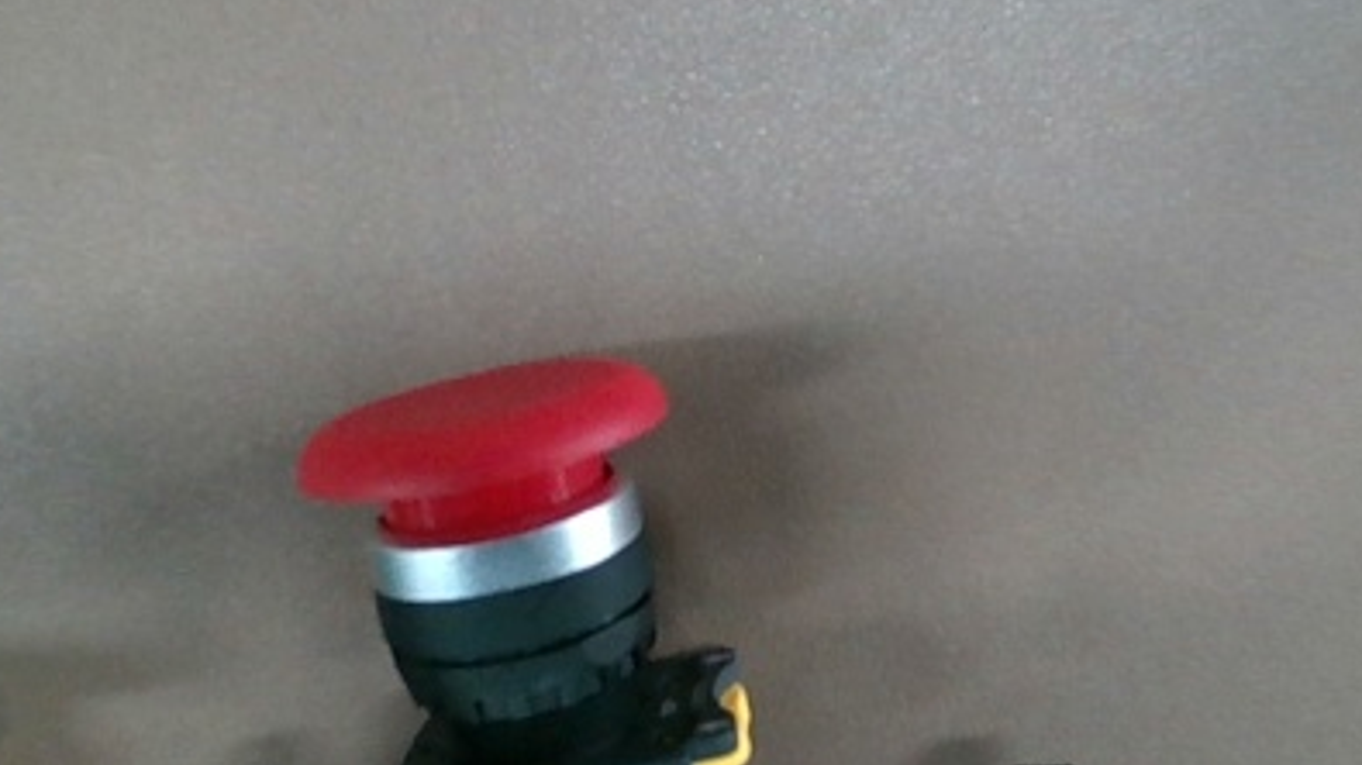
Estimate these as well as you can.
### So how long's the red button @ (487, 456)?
3.8 centimetres.

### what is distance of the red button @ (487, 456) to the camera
13.6 centimetres.

